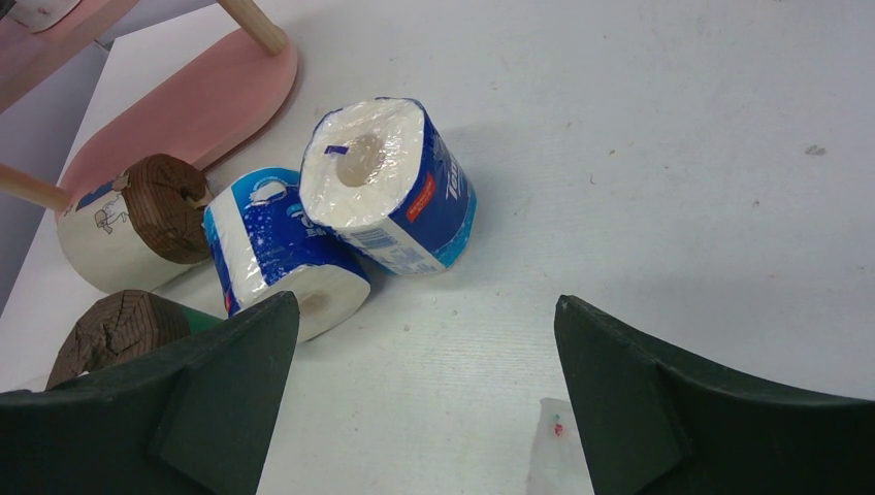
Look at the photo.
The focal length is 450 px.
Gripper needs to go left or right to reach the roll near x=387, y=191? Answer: left
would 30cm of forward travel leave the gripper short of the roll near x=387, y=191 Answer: no
